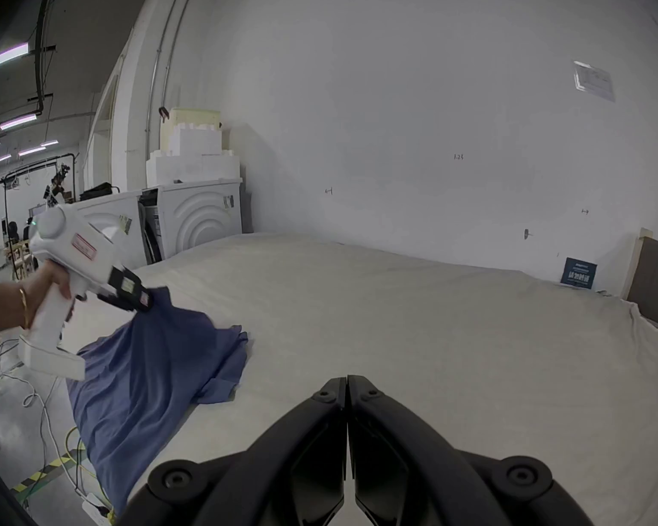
How far is point (399, 240) from where the picture was taken? Roughly is fine. Spell it out.
One thousand one hundred twenty-eight millimetres
How far is point (141, 220) from where the picture was taken? Roughly is fine. Spell it out.
Nine hundred seventy-six millimetres
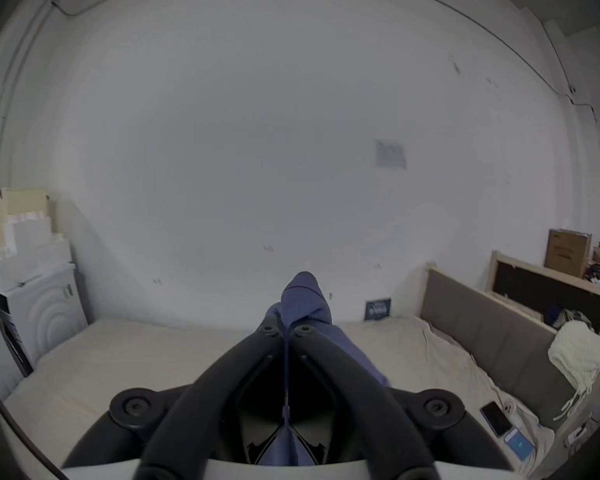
How far is point (122, 362) from where the picture was taken? Roughly is fine. Spell it out.
Six hundred seventy-one millimetres
How far is point (141, 311) from where the picture was taken? Roughly is fine. Spell it out.
One thousand eighty-four millimetres
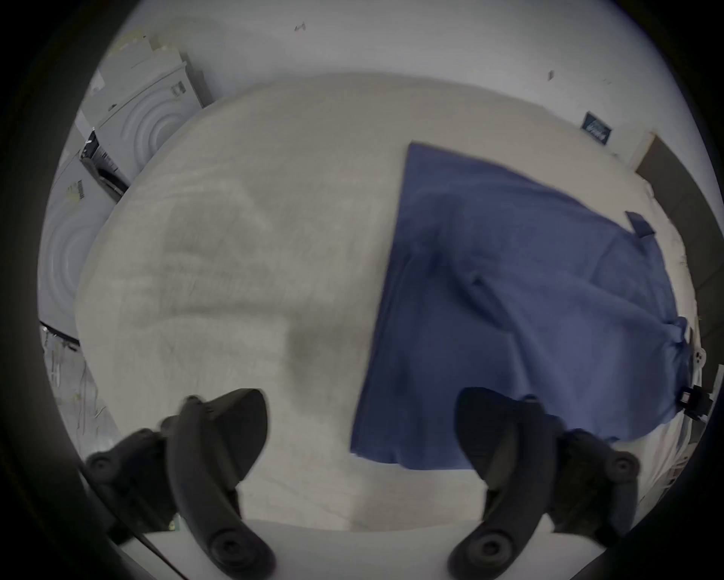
How far is point (456, 286) from where the picture was taken? Roughly is fine. Spell it out.
One hundred fifty-five millimetres
How far is point (493, 215) from where the picture was taken? Roughly is fine. Spell it out.
One hundred eighty millimetres
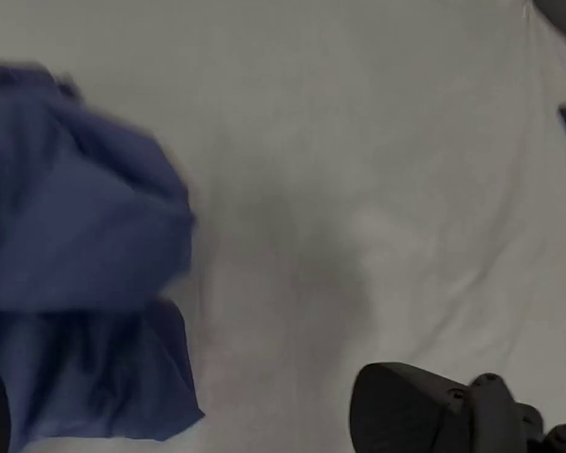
How far is point (382, 287) from where the picture was taken? Roughly is fine. Spell it out.
One hundred seventy-eight millimetres
How far is point (444, 99) from where the picture was taken? Roughly is fine. Spell it out.
Two hundred forty-two millimetres
